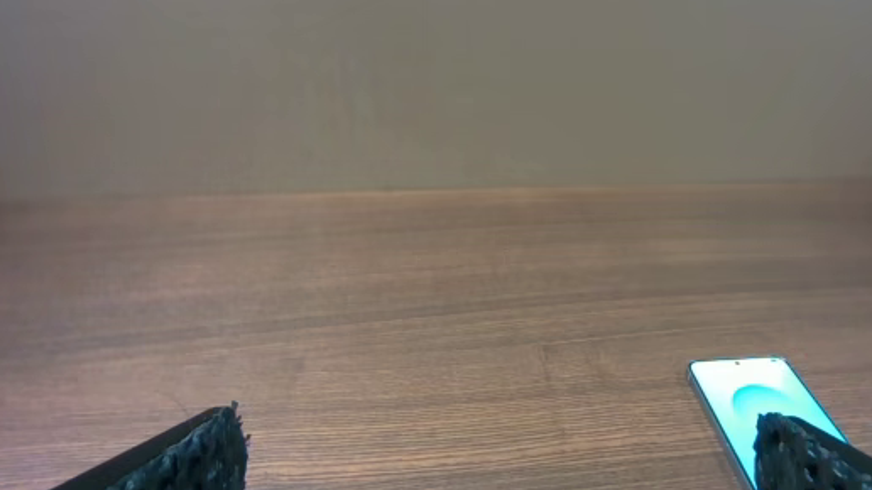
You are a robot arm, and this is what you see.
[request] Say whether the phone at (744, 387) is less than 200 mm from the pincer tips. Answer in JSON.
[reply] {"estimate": false}
